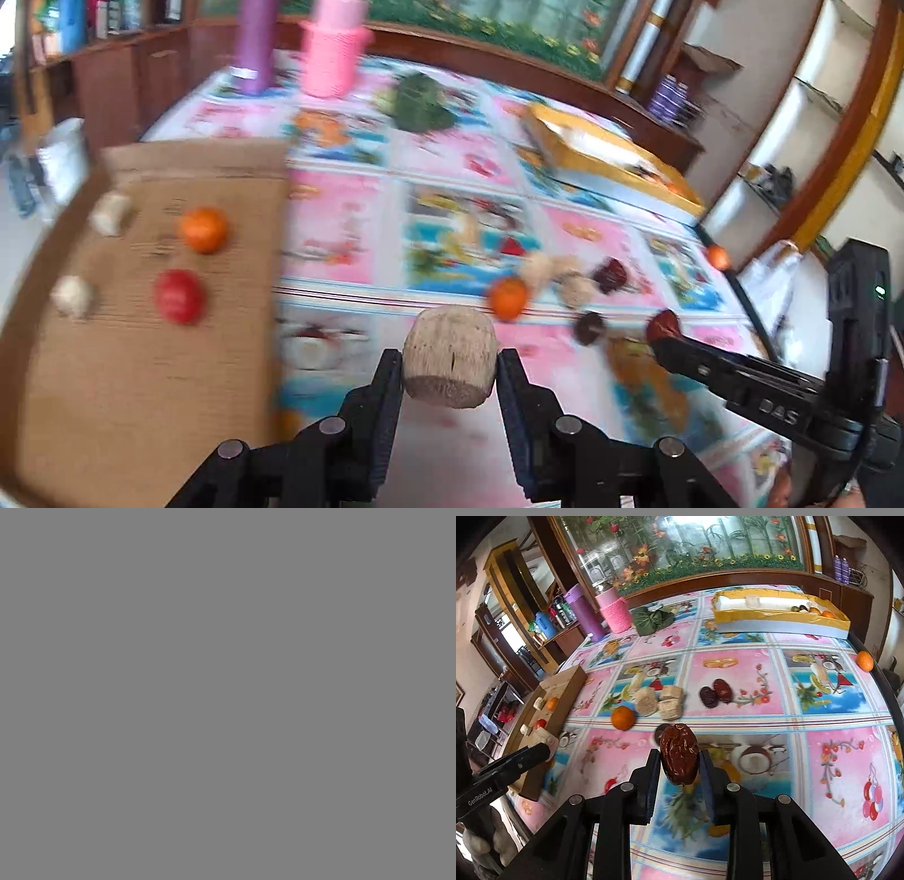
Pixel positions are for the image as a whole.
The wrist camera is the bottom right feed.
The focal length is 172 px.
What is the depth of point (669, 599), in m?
0.509
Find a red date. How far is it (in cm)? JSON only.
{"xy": [679, 757], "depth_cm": 11.0}
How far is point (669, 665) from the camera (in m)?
0.279
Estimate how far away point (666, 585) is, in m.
1.020
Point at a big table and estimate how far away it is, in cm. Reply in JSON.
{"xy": [736, 684], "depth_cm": 21.3}
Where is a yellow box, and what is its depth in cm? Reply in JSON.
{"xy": [781, 614], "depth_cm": 22.1}
